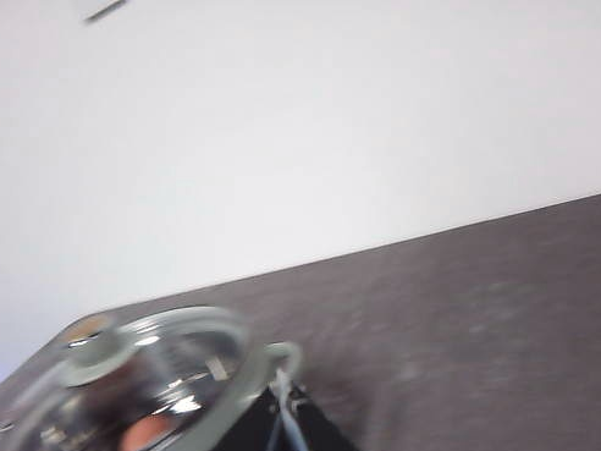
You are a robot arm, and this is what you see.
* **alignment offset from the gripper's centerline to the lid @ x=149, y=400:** 5 in left, 9 in down
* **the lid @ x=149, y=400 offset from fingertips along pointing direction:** 14 in
